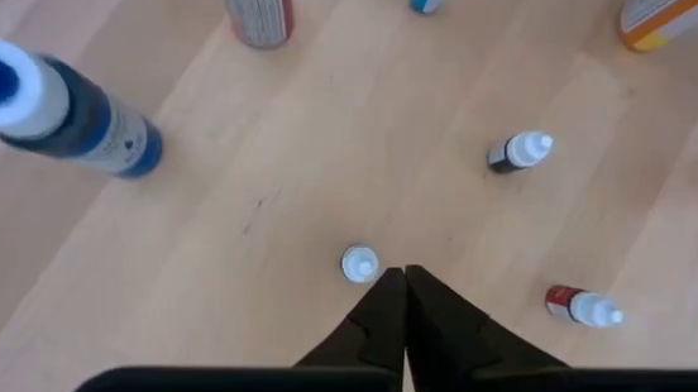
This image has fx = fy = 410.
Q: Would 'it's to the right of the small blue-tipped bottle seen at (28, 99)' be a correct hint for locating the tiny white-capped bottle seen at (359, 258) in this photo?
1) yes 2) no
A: 1) yes
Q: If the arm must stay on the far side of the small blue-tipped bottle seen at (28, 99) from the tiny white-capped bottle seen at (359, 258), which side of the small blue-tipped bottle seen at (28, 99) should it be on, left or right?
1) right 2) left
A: 2) left
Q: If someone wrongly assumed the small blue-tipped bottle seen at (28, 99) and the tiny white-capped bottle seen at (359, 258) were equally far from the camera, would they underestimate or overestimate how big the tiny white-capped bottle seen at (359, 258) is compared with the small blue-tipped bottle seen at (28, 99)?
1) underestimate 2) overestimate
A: 1) underestimate
